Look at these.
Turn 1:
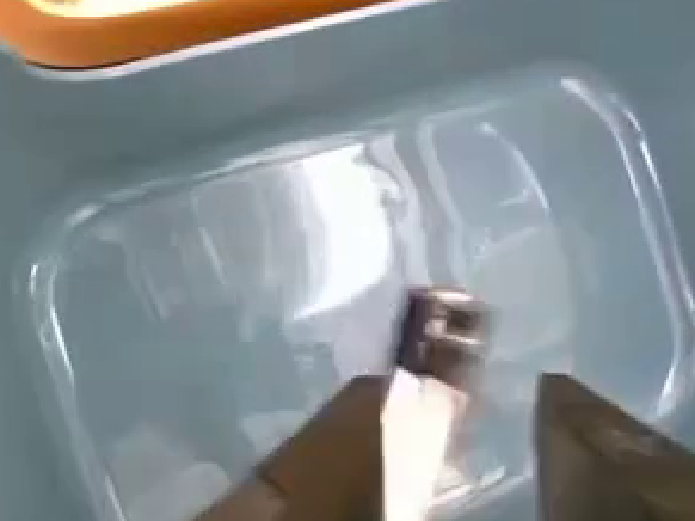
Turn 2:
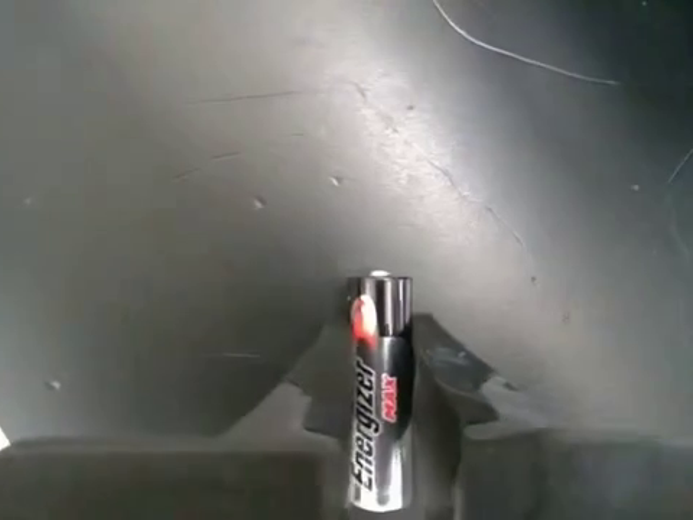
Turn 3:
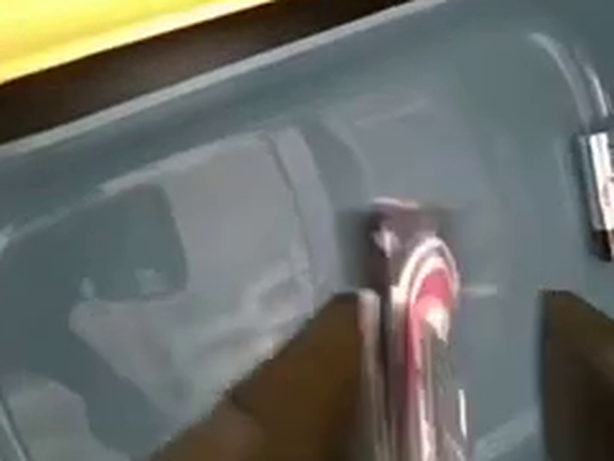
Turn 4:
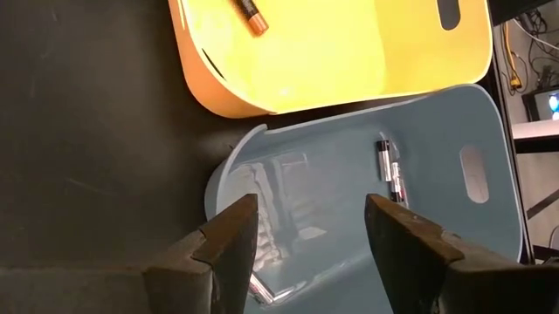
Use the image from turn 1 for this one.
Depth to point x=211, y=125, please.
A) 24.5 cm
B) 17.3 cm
A
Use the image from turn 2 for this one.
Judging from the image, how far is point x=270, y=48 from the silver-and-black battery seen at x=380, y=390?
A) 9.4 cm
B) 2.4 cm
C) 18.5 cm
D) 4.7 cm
A
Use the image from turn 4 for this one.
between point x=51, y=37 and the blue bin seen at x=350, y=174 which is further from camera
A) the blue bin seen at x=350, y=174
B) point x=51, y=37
A
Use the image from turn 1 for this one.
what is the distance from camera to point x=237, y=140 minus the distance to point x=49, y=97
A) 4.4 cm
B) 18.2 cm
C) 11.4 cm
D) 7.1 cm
D
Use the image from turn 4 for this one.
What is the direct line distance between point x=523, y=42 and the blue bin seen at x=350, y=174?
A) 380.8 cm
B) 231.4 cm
B
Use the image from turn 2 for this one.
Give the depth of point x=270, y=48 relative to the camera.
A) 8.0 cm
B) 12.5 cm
B
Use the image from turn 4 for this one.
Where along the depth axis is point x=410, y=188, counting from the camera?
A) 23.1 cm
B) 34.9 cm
B
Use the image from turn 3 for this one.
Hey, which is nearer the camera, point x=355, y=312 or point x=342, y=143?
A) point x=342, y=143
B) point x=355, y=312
B
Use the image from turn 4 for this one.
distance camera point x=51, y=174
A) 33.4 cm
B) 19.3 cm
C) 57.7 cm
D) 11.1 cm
B
